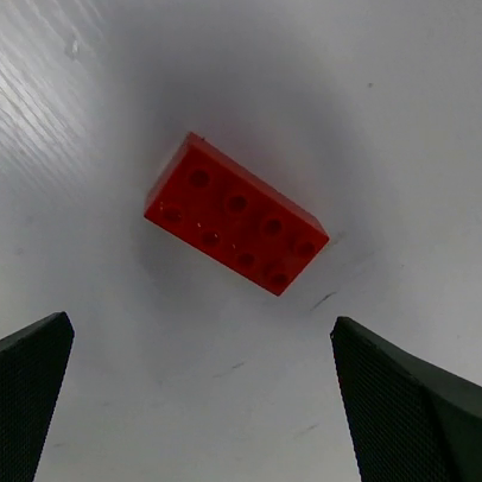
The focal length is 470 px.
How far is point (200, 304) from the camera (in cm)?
20.7
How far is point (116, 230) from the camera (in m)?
0.186
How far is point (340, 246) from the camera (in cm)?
19.8
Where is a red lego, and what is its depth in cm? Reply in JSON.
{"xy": [208, 201], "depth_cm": 16.2}
